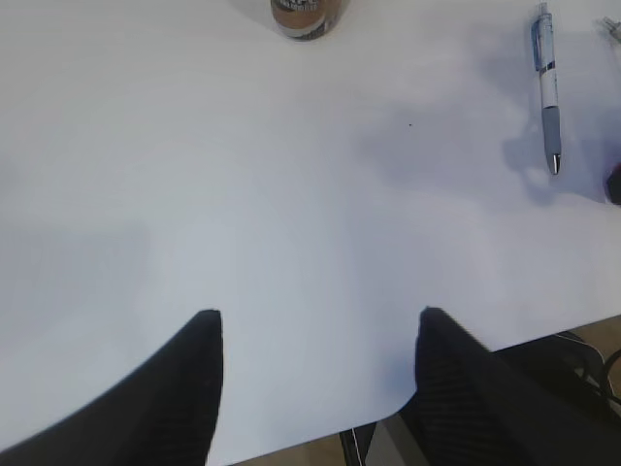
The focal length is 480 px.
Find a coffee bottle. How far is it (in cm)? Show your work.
Pixel: (305, 19)
Edges: (276, 20), (335, 20)
Size in pixels = 335 - 276 = 59 px
True size ≈ 4.9 cm
Distance = focal length * true size / size in pixels = 480 * 4.9 / 59 = 39.9 cm
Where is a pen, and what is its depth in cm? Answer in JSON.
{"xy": [541, 28], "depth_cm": 40.4}
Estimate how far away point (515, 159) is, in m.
0.396
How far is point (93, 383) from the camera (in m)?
0.367
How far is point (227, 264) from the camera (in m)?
0.381
